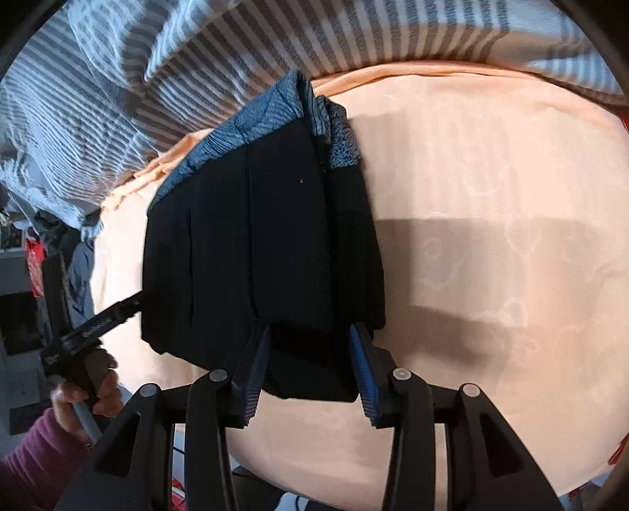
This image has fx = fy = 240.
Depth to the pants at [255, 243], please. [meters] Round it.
0.14
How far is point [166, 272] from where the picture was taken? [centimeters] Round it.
20
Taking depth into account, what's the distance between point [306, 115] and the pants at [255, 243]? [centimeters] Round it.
8
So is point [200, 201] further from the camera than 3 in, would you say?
Yes
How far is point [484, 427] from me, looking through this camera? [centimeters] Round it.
5
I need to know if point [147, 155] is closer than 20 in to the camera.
Yes
